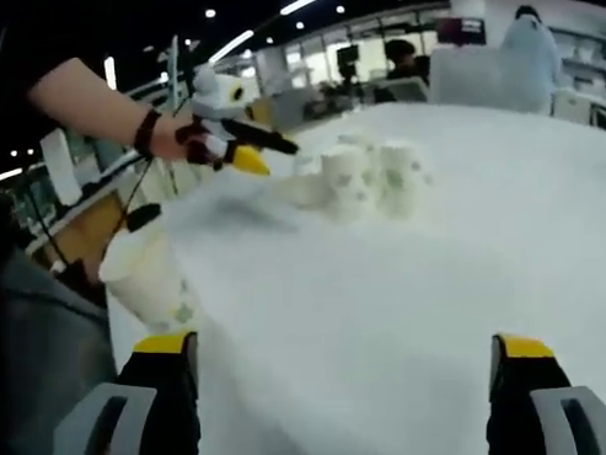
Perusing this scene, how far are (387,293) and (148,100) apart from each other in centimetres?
663.2

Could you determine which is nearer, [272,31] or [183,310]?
[183,310]

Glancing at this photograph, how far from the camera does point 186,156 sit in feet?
1.234

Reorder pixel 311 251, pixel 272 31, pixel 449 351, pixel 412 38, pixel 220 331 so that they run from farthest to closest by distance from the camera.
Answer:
pixel 272 31 → pixel 412 38 → pixel 311 251 → pixel 220 331 → pixel 449 351

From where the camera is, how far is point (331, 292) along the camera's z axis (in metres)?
0.222

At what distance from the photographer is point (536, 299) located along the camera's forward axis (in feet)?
0.455

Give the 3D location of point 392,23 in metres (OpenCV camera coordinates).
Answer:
(1.679, -4.248, 3.967)

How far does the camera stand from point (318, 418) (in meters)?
0.130

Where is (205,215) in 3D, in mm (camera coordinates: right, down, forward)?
(-175, -20, 447)

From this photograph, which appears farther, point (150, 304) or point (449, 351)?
point (150, 304)

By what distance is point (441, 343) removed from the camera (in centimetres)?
14.8

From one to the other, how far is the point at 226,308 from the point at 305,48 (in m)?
5.927

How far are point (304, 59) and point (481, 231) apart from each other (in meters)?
5.850

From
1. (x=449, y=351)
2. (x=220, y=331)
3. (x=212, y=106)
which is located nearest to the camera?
(x=449, y=351)

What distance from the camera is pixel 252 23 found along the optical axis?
13.312 ft

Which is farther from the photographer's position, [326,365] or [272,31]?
[272,31]

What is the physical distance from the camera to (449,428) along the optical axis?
9.8cm

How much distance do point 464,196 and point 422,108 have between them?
0.745 m

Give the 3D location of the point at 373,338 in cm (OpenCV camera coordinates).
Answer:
(4.8, 8.1, 17.1)

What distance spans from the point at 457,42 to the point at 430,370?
310.8cm

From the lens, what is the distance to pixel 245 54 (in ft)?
15.695

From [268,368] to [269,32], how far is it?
6.199m

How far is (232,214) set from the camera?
418 millimetres
